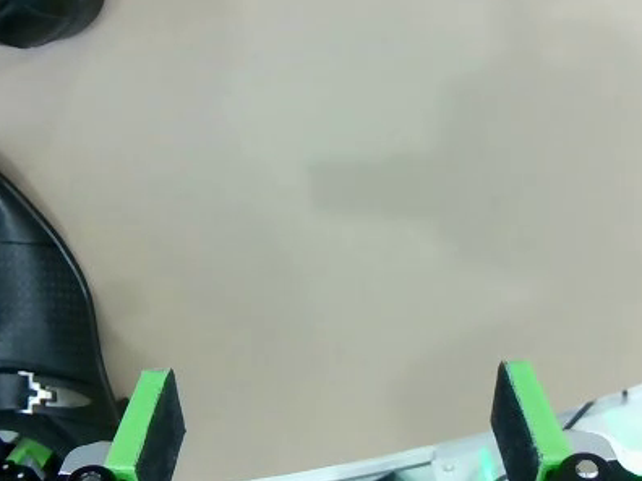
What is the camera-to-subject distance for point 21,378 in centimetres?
29.4

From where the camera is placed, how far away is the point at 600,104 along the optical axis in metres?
0.295

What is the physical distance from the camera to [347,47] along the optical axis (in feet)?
0.978

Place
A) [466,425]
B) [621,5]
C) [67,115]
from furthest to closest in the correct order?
[466,425] → [67,115] → [621,5]

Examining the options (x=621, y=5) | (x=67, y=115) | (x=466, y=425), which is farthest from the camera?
(x=466, y=425)

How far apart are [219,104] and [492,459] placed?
0.404 m

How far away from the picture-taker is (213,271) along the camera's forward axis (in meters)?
0.344

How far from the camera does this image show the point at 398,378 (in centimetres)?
35.7

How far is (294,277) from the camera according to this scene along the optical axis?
341 mm

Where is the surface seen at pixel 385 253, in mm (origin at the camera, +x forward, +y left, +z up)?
(332, -36, -7)

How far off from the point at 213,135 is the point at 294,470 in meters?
0.232

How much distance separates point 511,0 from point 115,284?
0.937 ft

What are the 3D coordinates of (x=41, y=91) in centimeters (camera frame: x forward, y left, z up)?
(31.8, 16.8, 8.8)

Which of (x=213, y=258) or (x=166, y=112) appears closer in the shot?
(x=166, y=112)

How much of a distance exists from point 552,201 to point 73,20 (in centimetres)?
28.0

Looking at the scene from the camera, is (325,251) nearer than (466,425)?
Yes

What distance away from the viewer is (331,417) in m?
0.370

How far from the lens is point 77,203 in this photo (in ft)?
1.108

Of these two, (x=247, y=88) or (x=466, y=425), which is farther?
(x=466, y=425)

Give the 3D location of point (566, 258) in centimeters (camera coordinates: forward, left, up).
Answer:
(32.4, -14.4, -1.1)

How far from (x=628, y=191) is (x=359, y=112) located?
6.43 inches

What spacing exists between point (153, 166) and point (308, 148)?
9.1cm

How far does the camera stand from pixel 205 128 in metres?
0.318
